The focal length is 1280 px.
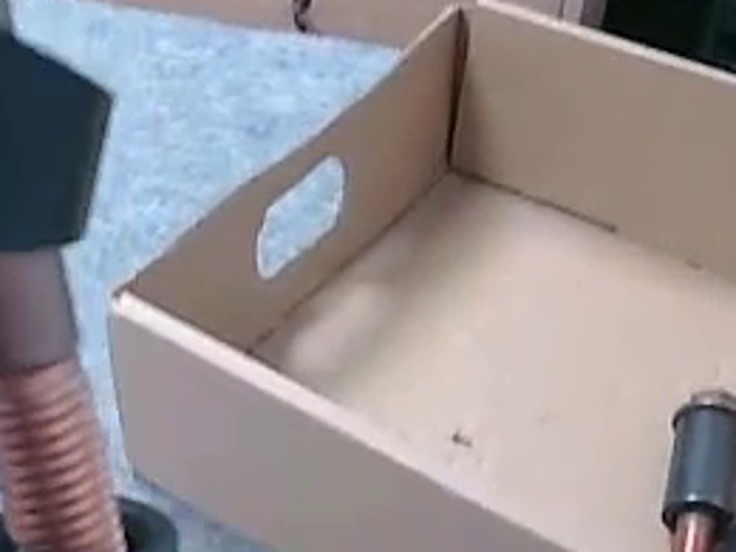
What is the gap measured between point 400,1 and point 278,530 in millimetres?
902

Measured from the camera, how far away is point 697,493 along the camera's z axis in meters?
0.339

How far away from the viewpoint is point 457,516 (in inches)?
11.46

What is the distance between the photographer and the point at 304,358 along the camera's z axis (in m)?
0.393

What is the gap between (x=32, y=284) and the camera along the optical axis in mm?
118

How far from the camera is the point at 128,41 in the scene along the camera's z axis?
0.528 metres

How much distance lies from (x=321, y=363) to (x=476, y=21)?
0.125 meters

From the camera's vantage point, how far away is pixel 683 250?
0.440m

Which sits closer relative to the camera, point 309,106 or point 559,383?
point 559,383

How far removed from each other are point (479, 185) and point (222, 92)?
0.111m

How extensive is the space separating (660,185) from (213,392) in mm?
183

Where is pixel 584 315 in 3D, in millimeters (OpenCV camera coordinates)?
(65, 13, 408)

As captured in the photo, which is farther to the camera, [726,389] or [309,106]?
[309,106]

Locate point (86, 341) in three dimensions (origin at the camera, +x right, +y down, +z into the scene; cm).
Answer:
(-8.8, 2.0, 39.9)

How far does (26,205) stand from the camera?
11.0cm

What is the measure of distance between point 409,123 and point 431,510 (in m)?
0.169

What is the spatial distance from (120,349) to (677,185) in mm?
196

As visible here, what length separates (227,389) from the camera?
1.016 feet

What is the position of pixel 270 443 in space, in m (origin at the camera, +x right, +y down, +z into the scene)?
(-0.023, 0.041, 0.315)

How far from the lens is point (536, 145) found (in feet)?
1.465
